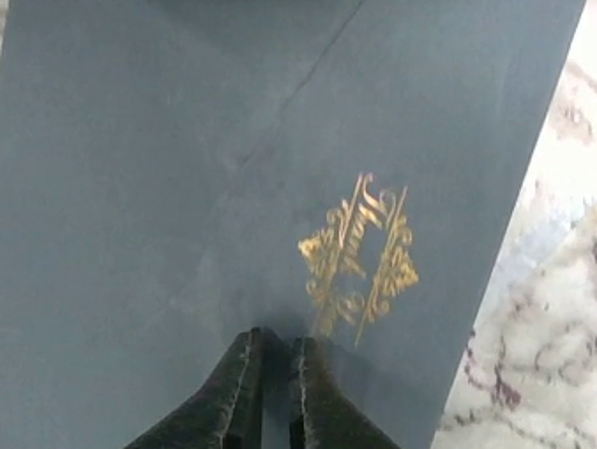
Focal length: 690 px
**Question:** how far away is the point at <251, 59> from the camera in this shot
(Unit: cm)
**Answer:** 14 centimetres

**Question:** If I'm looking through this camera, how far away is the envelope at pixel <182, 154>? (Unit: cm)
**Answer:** 15 centimetres

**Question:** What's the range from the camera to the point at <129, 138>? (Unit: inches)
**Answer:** 6 inches

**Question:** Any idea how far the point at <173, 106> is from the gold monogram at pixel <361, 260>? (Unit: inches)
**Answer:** 2 inches

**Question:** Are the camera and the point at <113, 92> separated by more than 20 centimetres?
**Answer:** No

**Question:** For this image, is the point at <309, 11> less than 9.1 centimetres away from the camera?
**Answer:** No

